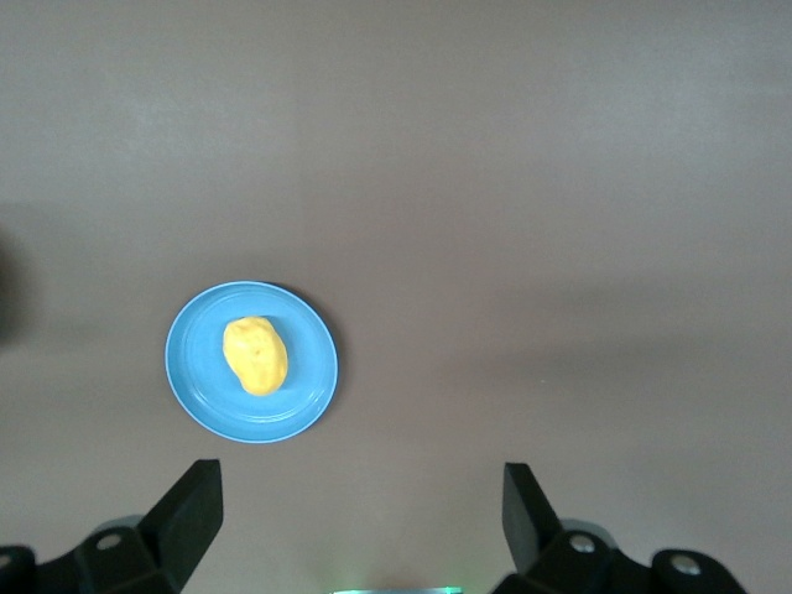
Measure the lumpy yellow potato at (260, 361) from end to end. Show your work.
Real size ≈ 8.7 cm
Opposite edges: (234, 321), (277, 387)
Apparent size = √((277 − 234)² + (387 − 321)²) = 79 px
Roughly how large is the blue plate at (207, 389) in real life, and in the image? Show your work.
Real size ≈ 19.9 cm
Opposite edges: (165, 361), (337, 361)
Apparent size = 337 − 165 = 172 px
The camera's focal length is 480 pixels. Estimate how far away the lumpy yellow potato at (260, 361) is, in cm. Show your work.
Depth = focal length × real size / apparent size = 480 × 8.7 / 79 = 52.9 cm
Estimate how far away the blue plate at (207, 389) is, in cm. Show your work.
Depth = focal length × real size / apparent size = 480 × 19.9 / 172 = 55.5 cm
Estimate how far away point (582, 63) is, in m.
0.502
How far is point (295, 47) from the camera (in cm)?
49.7
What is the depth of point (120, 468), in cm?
60.2
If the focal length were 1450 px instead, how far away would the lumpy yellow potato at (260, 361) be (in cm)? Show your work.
Depth = focal length × real size / apparent size = 1450 × 8.7 / 79 = 159.7 cm
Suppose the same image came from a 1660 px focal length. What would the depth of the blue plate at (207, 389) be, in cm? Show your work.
Depth = focal length × real size / apparent size = 1660 × 19.9 / 172 = 192.1 cm
